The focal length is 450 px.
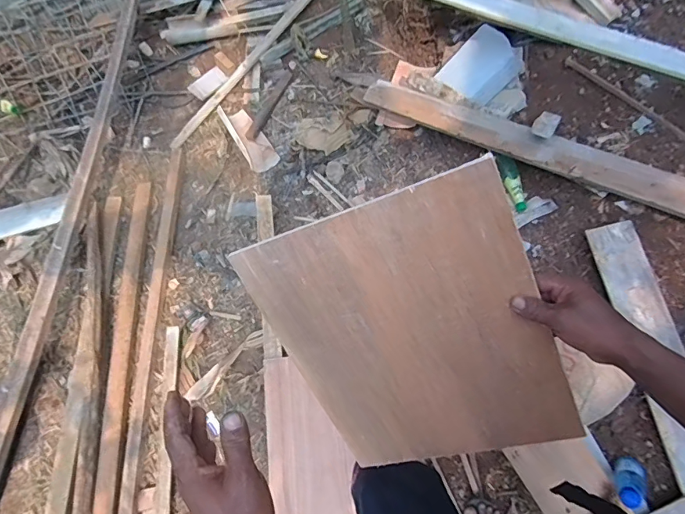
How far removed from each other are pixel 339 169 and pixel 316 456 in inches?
38.46

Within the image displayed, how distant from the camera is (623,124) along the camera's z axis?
4.363 feet

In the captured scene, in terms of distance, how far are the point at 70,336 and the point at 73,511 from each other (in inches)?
21.99

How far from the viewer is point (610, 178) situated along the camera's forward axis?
3.869 ft

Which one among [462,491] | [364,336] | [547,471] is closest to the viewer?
[364,336]

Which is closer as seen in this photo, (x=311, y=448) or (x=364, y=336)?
(x=364, y=336)

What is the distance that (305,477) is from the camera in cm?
121.7

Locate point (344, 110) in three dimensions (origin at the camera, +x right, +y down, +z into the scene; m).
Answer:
(0.007, -0.568, 1.732)

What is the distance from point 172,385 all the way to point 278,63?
1294mm

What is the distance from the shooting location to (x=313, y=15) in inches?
73.43

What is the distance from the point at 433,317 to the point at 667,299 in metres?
0.927

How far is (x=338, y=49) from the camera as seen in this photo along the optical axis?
1.827 metres

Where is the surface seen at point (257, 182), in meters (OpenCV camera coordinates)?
(-0.321, -0.283, 1.692)

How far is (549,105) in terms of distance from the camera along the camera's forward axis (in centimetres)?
146.8

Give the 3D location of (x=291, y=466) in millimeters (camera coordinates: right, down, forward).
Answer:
(-140, 578, 1235)

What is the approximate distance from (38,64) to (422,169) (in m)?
1.625

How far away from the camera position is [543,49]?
1499 millimetres

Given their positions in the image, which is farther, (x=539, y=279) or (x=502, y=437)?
(x=502, y=437)

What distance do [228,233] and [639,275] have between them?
1.295 m

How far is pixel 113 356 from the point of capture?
4.764 ft

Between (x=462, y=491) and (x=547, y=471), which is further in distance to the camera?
(x=462, y=491)

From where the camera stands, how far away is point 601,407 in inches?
45.50

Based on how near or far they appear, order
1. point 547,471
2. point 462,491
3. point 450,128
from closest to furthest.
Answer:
point 547,471, point 462,491, point 450,128
